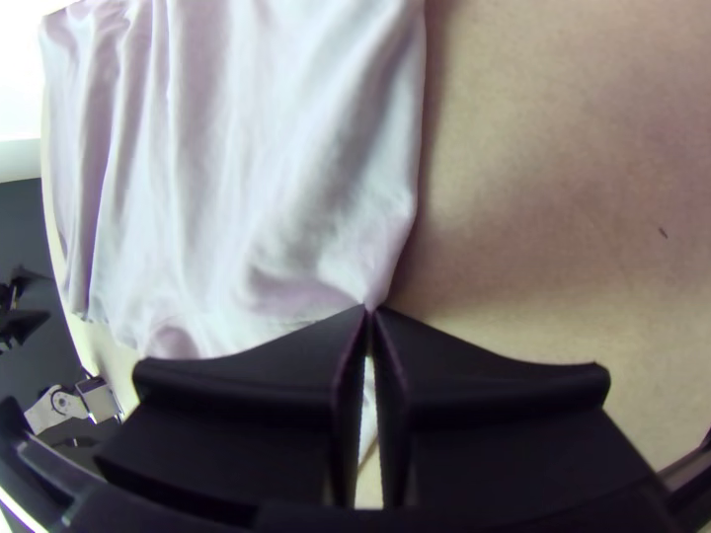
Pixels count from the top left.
Along the camera's viewing axis, the spot at pixel (186, 52) is 13 cm out.
The spot at pixel (543, 68) and the spot at pixel (98, 197) sit about 31 cm from each other.
Looking through the camera, the spot at pixel (142, 149) is about 17 cm away.
The range from the camera to the spot at pixel (543, 68) is 7 cm.
In this image, the depth of the spot at pixel (365, 305) is roughly 11 cm.
Comparing the spot at pixel (519, 337) with the spot at pixel (98, 197), the object at greater depth is the spot at pixel (98, 197).
